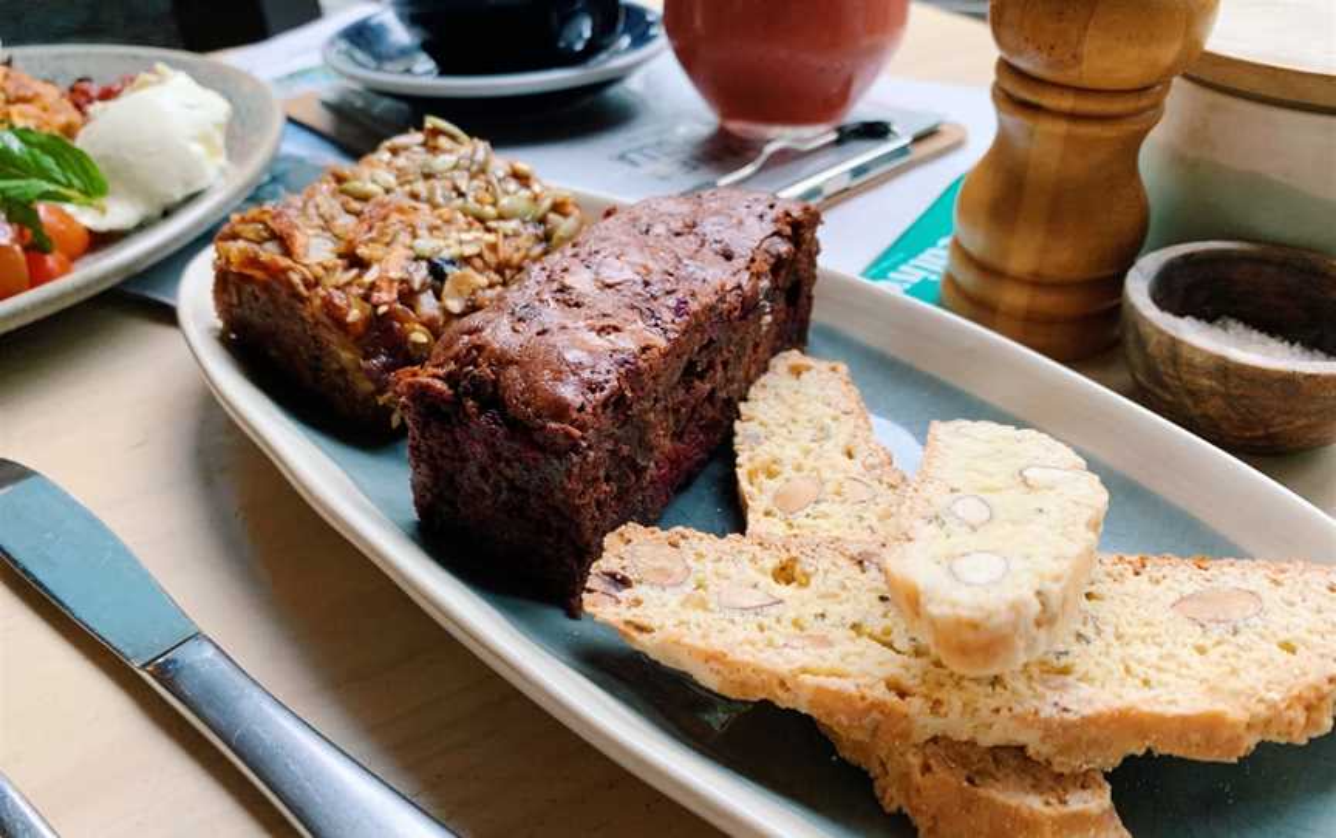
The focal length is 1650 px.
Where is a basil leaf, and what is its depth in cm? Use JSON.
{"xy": [64, 161], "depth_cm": 49.3}
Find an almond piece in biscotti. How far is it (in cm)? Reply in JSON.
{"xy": [1219, 605], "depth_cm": 34.3}
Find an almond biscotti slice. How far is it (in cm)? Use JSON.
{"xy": [993, 545], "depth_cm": 32.2}
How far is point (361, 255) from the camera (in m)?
0.43
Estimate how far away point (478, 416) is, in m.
0.37
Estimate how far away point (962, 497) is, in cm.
34.3
